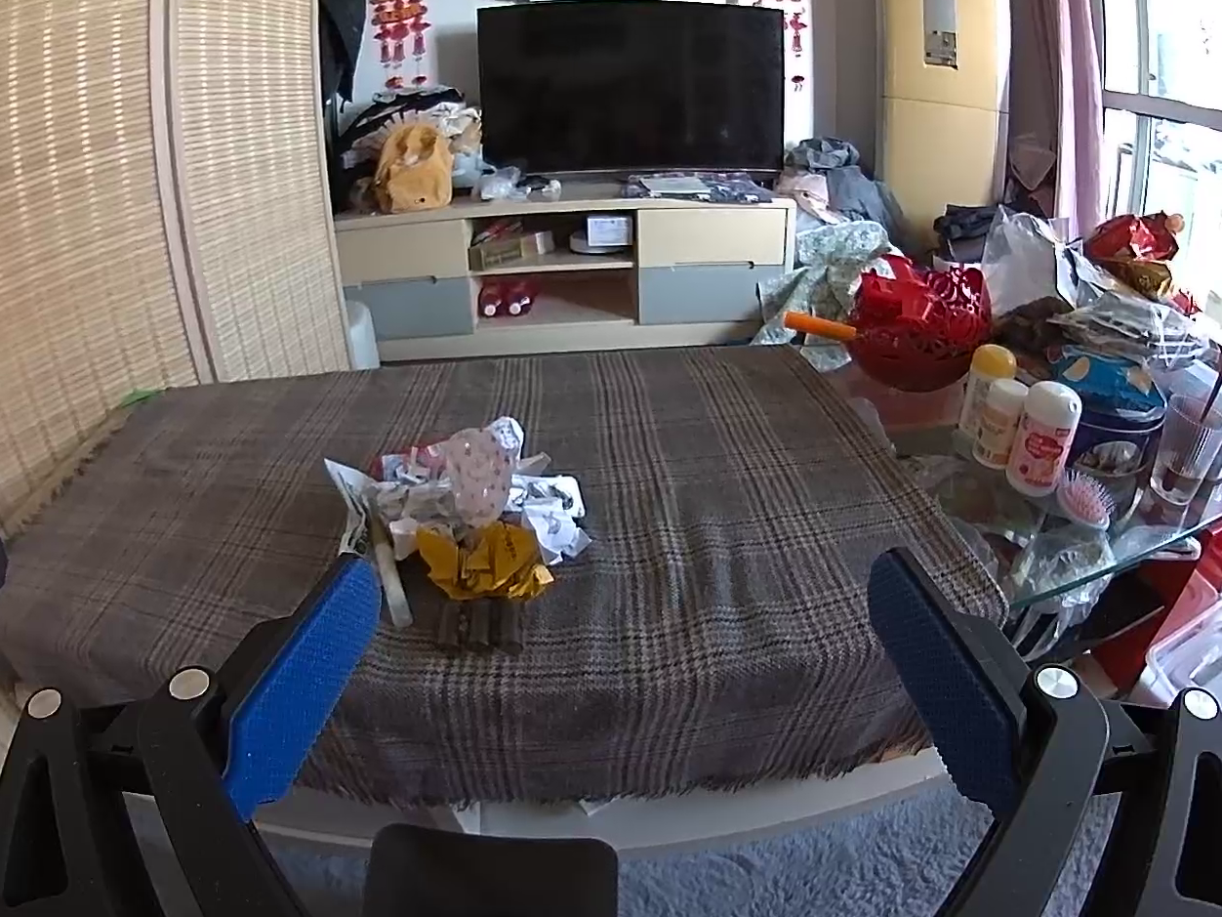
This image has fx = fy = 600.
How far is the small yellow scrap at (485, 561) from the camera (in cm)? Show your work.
Real size ≈ 4.8 cm
Edges: (485, 527), (485, 597)
Apparent size = 597 - 527 = 70 px
Distance from the camera = focal length · real size / apparent size = 600 · 4.8 / 70 = 41.1 cm
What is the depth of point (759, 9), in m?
1.800
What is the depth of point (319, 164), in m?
1.154
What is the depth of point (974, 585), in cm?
38.2
